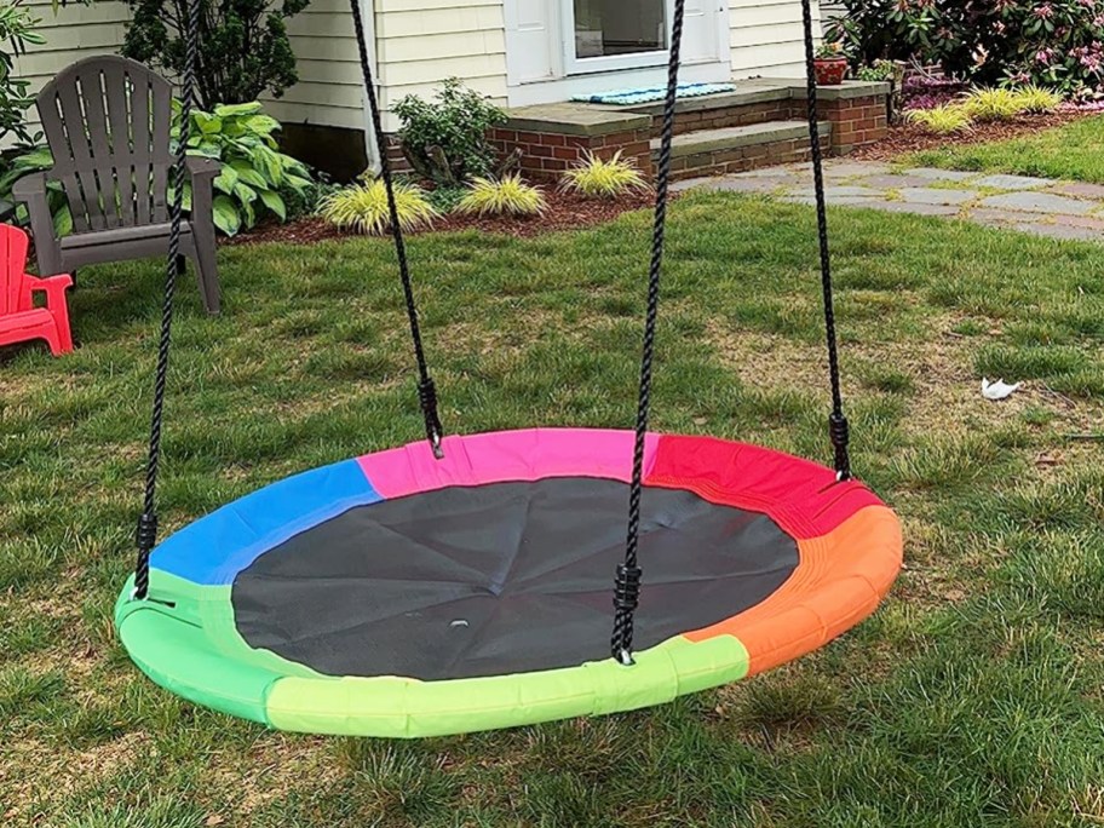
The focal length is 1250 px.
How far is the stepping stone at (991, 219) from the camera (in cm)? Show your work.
Opposite edges: (966, 213), (1018, 221)
Physical span ≈ 25.3 cm
Apparent span = √((1018 − 966)² + (221 − 213)²) = 53 px
Depth = focal length × physical span ÷ apparent span = 1250 × 25.3 ÷ 53 = 596.7 cm
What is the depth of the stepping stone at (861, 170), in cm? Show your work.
Opposite edges: (825, 170), (888, 167)
Physical span ≈ 37.6 cm
Apparent span = √((888 − 825)² + (170 − 167)²) = 63 px
Depth = focal length × physical span ÷ apparent span = 1250 × 37.6 ÷ 63 = 746.0 cm
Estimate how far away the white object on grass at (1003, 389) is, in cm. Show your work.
Opposite edges: (980, 384), (1021, 386)
Physical span ≈ 12.5 cm
Apparent span = √((1021 − 980)² + (386 − 384)²) = 41 px
Depth = focal length × physical span ÷ apparent span = 1250 × 12.5 ÷ 41 = 381.1 cm
